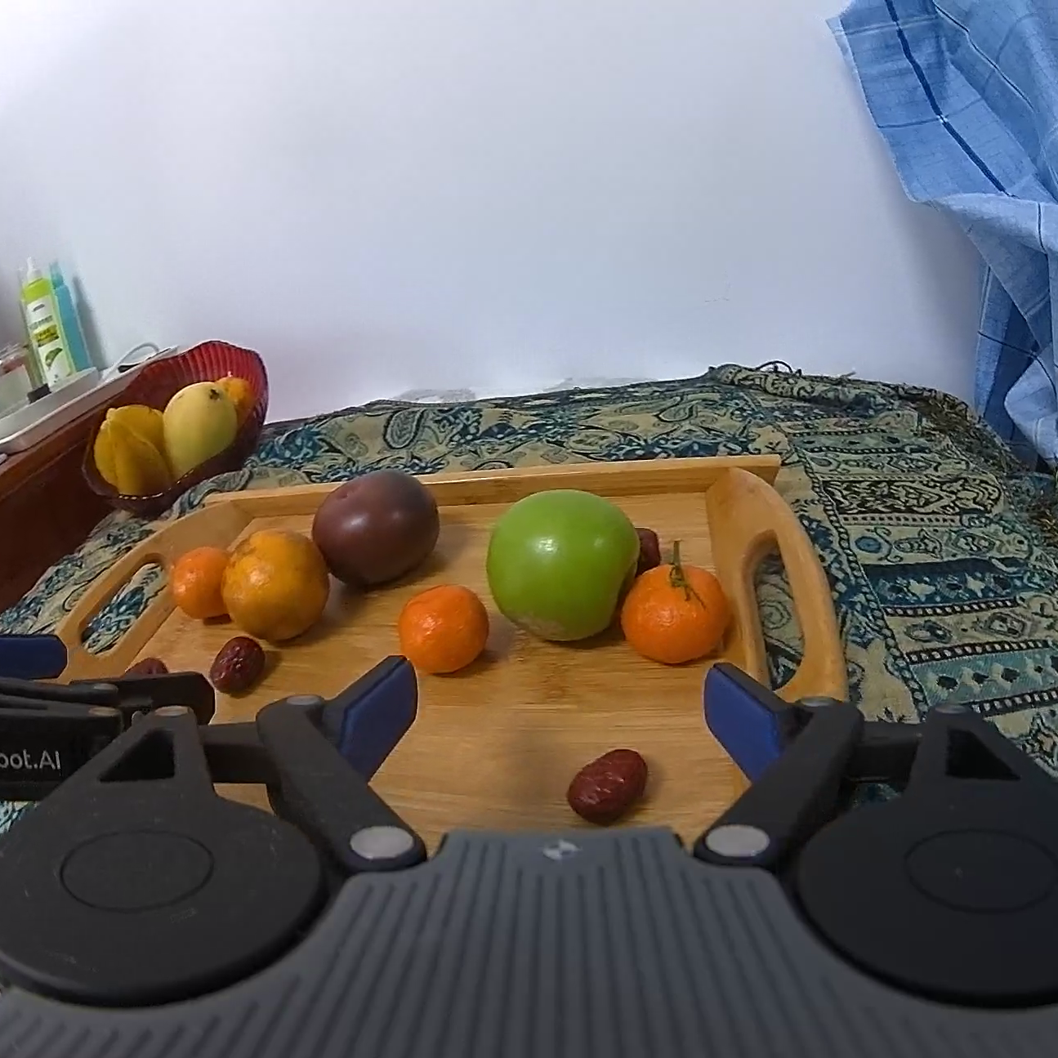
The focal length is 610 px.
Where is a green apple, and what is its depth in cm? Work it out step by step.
Position in the image: (562, 551)
Endpoints: (524, 628), (593, 494)
Span in the image = √((593 - 524)² + (628 - 494)²) = 151 px
True span ≈ 5.6 cm
Depth = focal length × true span / span in the image = 610 × 5.6 / 151 = 22.6 cm
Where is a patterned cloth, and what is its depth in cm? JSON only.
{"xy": [975, 587], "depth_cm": 24.3}
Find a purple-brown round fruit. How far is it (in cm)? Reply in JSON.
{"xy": [376, 525], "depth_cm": 27.6}
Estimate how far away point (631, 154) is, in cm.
53.2
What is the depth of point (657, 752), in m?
0.190
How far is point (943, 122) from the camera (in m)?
0.407
